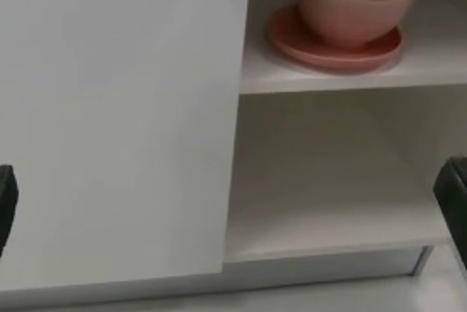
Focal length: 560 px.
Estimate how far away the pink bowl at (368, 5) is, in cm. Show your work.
True size ≈ 13.1 cm
Endpoints: (299, 5), (411, 5)
Size in pixels = 411 − 299 = 112 px
Distance from the camera = focal length × true size ÷ size in pixels = 560 × 13.1 ÷ 112 = 65.5 cm
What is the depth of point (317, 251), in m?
0.846
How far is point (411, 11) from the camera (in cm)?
79.6
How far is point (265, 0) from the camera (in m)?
0.820
